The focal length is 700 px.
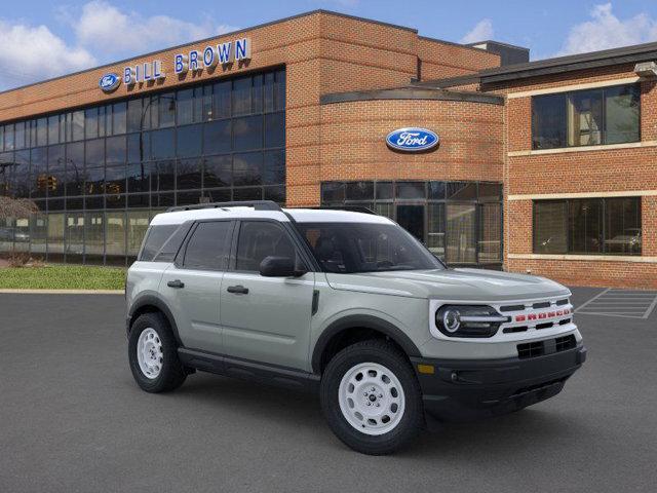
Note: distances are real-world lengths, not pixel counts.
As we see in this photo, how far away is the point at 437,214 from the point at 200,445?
19.2 m

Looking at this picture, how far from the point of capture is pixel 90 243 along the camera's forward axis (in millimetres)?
34469

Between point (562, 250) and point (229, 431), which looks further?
point (562, 250)

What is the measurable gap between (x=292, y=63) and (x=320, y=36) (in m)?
1.52

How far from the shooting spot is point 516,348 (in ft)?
16.6

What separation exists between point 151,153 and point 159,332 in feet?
83.7

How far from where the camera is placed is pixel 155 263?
299 inches

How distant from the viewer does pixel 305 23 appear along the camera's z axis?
25.3m

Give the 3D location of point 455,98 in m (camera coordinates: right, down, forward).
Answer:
(4.29, -5.02, 23.86)

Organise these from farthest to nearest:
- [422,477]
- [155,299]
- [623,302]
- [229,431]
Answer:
1. [623,302]
2. [155,299]
3. [229,431]
4. [422,477]

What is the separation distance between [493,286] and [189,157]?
84.7 ft

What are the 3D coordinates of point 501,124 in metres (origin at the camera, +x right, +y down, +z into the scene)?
(6.00, -4.22, 24.42)

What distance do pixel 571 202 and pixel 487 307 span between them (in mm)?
19290

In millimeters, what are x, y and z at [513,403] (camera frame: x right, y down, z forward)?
(1344, 1135, 5109)

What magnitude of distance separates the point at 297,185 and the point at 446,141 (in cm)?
561

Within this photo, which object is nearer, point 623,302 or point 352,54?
point 623,302

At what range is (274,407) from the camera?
6777mm

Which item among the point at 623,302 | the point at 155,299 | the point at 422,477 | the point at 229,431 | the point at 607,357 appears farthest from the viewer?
the point at 623,302

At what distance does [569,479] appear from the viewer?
475 cm

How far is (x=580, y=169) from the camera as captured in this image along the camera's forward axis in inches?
893

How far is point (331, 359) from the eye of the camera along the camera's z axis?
5.69 m

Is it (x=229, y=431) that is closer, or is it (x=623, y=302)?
(x=229, y=431)

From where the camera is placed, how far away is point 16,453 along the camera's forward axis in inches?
207
